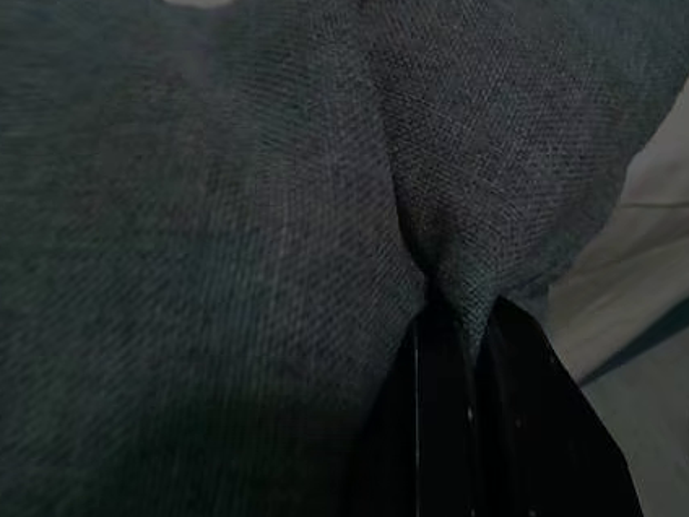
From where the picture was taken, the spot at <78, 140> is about 0.10 m away.
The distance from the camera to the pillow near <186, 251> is 0.09 m.
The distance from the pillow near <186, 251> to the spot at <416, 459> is 0.04 m.
